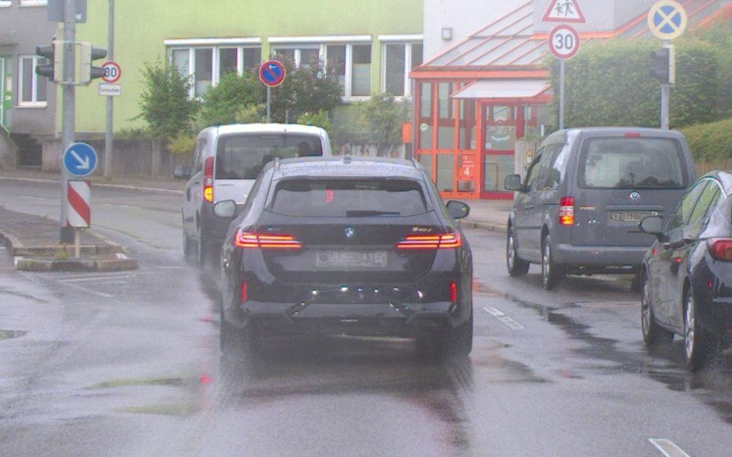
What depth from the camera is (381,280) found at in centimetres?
1866

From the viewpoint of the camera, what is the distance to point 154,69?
78.2 m

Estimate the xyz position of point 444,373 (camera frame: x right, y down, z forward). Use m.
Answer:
(0.56, 1.02, 18.75)

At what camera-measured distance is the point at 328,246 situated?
61.2 feet

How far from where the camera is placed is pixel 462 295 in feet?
61.5

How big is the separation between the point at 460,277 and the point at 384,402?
8.82ft

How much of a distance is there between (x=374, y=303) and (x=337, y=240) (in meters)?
0.51

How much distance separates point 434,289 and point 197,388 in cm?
181

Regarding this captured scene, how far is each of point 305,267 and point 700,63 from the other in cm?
2982

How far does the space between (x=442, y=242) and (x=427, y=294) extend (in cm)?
39

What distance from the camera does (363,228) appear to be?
61.2ft

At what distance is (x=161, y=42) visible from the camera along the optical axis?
256 ft

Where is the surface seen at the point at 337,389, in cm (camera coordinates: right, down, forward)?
(-20, 112, 1857)

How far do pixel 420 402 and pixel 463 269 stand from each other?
8.54 feet

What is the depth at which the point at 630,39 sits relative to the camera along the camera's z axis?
1976 inches

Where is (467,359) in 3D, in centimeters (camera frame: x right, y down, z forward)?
(75, 95, 1922)

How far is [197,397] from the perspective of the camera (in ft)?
60.8

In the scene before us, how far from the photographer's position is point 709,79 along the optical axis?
47.6 metres
